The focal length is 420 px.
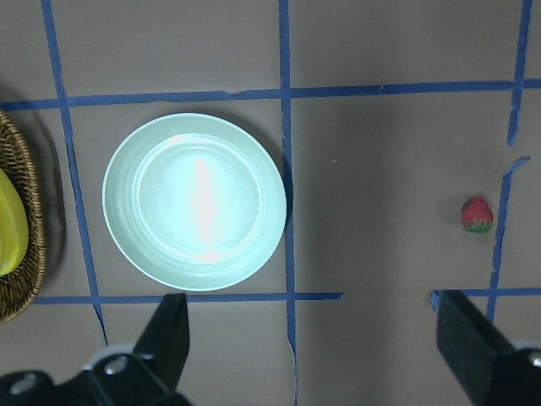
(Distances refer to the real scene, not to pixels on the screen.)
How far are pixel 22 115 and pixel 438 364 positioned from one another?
56.8cm

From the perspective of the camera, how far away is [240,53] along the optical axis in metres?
0.427

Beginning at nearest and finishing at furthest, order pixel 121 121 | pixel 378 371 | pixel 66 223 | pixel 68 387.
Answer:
1. pixel 68 387
2. pixel 121 121
3. pixel 66 223
4. pixel 378 371

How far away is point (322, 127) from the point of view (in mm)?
443

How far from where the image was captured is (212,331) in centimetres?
52.0

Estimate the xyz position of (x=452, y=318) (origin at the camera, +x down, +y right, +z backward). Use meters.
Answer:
(0.037, 0.058, -0.132)

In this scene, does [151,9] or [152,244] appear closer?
[151,9]

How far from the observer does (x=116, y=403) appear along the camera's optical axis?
8.5cm

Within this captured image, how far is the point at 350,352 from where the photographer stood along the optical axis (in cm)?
51.8

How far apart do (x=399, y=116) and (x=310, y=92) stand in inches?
3.79

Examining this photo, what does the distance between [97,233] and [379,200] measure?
1.073ft

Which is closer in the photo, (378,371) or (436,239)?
(436,239)

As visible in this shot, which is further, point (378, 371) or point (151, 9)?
point (378, 371)

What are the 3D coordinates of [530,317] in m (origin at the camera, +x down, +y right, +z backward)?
(0.138, 0.314, -0.492)

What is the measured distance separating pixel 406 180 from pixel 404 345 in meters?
0.210

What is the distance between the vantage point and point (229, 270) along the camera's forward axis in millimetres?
480

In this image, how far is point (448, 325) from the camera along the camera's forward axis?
0.134 meters

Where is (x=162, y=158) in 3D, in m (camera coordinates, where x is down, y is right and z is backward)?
(-0.049, -0.117, -0.456)

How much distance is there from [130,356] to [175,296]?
0.111 feet

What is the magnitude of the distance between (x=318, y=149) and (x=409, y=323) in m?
0.242

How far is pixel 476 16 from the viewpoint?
0.404m

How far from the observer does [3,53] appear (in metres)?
0.440

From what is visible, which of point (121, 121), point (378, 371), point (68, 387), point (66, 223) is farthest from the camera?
point (378, 371)
